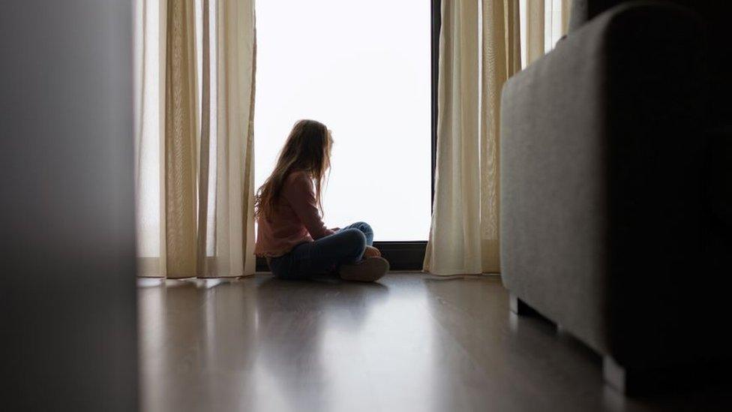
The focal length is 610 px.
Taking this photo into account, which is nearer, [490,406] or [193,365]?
[490,406]

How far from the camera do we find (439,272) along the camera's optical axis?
255 centimetres

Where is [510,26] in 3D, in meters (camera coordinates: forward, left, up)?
(2.60, -0.62, 0.76)

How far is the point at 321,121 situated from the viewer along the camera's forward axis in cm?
293

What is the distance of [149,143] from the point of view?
2.54 metres

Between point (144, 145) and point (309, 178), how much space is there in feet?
2.28

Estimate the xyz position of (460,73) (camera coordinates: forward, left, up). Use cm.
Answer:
(262, -41, 57)

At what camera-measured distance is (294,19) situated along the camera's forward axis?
2.93 meters

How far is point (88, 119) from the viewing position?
29cm

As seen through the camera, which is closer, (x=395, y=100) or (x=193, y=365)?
(x=193, y=365)

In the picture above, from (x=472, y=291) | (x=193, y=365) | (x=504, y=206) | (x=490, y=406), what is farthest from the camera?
(x=472, y=291)

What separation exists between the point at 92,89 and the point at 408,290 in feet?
6.37

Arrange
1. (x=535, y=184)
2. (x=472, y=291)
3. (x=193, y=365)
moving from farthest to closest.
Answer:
(x=472, y=291) > (x=535, y=184) > (x=193, y=365)

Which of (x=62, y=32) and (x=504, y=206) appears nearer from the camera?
(x=62, y=32)

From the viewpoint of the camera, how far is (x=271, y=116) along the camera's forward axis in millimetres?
2924

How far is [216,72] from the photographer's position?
255 cm

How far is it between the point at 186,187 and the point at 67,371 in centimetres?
236

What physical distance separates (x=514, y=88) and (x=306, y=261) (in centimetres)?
124

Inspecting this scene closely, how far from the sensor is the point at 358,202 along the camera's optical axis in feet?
9.68

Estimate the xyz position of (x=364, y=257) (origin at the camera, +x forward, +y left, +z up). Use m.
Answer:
(2.52, 0.00, -0.21)

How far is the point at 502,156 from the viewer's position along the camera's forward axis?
1745mm

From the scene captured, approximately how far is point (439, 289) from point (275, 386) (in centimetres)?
128

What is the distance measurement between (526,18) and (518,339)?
5.58 feet
